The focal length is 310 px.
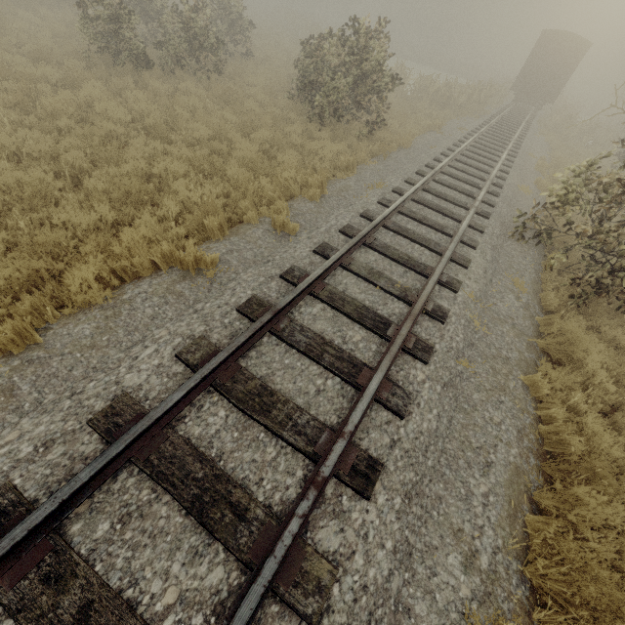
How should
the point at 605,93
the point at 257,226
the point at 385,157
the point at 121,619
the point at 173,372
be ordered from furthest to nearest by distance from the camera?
the point at 605,93
the point at 385,157
the point at 257,226
the point at 173,372
the point at 121,619

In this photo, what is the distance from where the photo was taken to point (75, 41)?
1344 cm

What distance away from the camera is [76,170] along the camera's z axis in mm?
6488

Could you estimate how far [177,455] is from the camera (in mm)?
2799

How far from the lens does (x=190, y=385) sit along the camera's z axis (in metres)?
3.09

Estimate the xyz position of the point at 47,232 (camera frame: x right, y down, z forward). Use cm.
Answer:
(-402, -121, 474)

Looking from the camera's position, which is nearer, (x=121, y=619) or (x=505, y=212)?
(x=121, y=619)

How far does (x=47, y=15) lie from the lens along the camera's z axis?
13.8m

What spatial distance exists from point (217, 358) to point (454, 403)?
3.05m

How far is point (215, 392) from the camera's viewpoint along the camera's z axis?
3.35 m

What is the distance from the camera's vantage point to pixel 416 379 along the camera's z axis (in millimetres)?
4055

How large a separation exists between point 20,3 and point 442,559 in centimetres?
2541

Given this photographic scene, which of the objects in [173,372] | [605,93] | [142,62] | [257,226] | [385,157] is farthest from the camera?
[605,93]

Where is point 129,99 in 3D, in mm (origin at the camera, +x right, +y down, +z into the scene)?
(-5809, -6769, 9914)

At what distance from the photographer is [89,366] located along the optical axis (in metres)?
3.40

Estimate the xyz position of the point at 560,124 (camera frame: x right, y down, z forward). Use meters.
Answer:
(17.79, -13.51, 22.45)

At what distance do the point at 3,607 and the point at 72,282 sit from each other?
3272 millimetres

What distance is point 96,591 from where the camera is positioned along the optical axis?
6.97 ft

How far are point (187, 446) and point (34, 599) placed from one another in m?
1.24

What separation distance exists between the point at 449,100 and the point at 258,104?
13.4m

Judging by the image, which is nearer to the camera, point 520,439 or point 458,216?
point 520,439

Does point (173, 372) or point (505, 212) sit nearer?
point (173, 372)

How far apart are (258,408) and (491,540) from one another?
2.64m
